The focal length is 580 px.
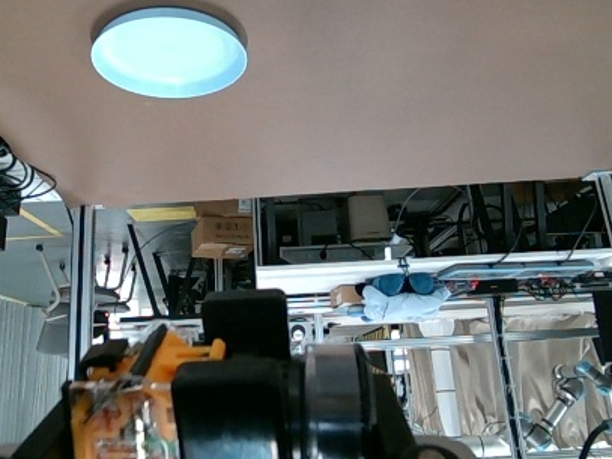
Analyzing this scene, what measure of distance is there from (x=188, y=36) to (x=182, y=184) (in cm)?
55.3

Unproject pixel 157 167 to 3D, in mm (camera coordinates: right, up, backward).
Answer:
(-285, 118, -1092)

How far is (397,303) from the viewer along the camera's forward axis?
2.71 meters

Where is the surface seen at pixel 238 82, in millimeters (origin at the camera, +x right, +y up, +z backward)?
(-94, 205, -794)

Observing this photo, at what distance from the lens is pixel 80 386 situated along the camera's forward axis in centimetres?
13.0

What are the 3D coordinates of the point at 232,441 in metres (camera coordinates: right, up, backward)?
(-0.015, -0.044, -0.124)

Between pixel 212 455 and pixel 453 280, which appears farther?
pixel 453 280

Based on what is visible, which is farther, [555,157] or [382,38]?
[555,157]

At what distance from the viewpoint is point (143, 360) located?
131 mm

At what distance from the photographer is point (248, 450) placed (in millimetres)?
124

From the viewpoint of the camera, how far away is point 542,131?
1.08 meters

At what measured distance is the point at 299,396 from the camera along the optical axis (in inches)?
5.21

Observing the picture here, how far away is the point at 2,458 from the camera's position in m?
0.11

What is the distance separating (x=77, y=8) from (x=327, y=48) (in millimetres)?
305

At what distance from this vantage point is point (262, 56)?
2.405 feet

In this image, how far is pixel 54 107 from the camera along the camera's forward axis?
0.81 m

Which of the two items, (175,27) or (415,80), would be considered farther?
(415,80)

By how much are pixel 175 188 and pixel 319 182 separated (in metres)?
0.31

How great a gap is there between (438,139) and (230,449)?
100.7 cm

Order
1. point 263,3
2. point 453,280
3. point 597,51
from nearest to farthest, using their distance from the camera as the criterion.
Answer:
point 263,3 < point 597,51 < point 453,280

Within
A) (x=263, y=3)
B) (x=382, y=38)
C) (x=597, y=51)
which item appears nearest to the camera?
(x=263, y=3)

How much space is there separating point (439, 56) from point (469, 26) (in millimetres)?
70

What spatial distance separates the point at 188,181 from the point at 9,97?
0.45 m
